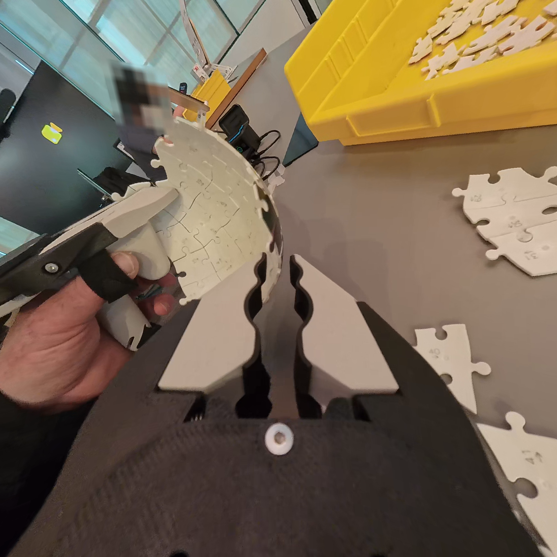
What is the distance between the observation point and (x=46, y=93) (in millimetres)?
2281

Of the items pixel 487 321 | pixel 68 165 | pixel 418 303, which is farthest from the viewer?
pixel 68 165

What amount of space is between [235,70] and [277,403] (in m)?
2.12

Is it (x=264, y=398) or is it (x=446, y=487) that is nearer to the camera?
(x=446, y=487)

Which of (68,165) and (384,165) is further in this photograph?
(68,165)

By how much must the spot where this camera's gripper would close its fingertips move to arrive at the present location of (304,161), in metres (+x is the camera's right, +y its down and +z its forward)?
(0.040, -0.165, 0.208)

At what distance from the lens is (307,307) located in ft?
0.32

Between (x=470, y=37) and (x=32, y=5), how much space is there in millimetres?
4939

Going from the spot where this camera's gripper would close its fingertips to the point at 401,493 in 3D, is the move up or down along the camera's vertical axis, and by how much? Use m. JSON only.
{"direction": "down", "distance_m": 0.054}

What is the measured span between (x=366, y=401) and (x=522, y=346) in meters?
0.10

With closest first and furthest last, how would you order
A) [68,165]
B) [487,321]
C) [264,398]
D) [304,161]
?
1. [487,321]
2. [264,398]
3. [304,161]
4. [68,165]

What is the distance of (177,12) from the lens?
327.1cm

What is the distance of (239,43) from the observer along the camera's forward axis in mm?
3591

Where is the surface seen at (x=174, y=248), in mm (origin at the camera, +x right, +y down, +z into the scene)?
(-86, -25, 193)

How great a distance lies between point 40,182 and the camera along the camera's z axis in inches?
100.33

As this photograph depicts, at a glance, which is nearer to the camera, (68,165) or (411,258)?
(411,258)

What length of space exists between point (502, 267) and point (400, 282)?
0.164ft

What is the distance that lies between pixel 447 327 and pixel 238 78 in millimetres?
1613

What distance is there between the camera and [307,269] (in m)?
0.12

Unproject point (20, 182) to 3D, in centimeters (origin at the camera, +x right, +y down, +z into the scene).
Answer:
(-275.5, -102.1, 249.5)

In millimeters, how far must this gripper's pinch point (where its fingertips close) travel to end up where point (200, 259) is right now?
81

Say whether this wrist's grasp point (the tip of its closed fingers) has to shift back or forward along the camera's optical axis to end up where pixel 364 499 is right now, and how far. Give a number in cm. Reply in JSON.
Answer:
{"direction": "back", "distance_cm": 11.1}

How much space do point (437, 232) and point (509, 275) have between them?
0.05 metres

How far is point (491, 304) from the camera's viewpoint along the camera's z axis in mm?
119

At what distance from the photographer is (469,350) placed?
11.4 cm

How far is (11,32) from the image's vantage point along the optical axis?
269.3 centimetres

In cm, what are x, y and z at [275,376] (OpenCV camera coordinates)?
(-0.2, 7.8, 18.6)
